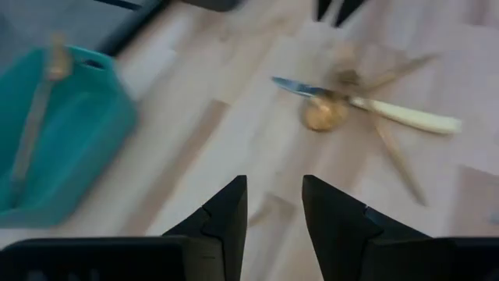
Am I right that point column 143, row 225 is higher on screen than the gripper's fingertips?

No.

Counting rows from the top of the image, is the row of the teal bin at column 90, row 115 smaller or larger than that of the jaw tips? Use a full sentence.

The row number is smaller for the teal bin at column 90, row 115.

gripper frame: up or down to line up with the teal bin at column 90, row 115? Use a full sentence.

In the tool frame, the vertical direction toward the teal bin at column 90, row 115 is down.

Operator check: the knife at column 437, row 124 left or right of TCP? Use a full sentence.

The knife at column 437, row 124 lies to the gripper's right.

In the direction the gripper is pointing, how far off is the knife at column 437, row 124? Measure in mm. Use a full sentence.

Ignoring sideways offset, the knife at column 437, row 124 is ahead of the fingertips along the tool axis by 170 mm.

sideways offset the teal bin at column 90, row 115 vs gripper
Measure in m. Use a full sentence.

Compared with the fingertips, the teal bin at column 90, row 115 sits off to the side by 0.235 m to the left.

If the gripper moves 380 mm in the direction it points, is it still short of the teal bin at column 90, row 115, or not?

no

